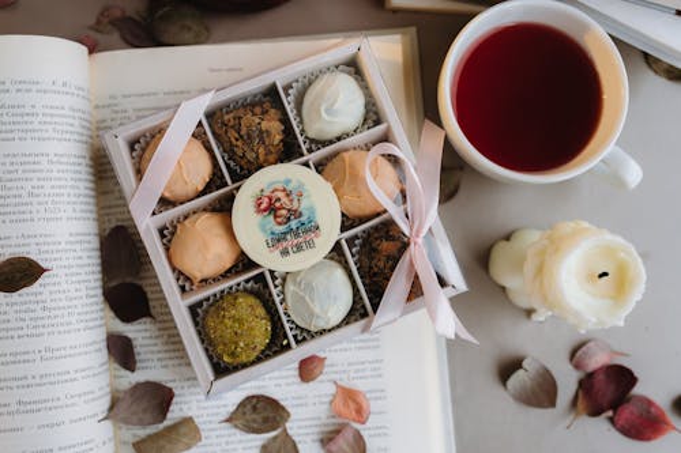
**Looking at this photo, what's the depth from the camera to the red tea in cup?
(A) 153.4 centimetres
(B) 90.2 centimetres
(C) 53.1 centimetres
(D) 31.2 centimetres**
C

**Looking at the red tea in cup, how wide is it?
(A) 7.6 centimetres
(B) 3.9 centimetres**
A

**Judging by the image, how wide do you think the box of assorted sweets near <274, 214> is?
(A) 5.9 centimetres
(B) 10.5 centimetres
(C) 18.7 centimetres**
C

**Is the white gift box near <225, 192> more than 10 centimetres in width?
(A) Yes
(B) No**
A

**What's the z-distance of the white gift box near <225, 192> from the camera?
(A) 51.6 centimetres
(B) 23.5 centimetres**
A

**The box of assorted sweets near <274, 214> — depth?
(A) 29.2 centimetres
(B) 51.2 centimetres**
B

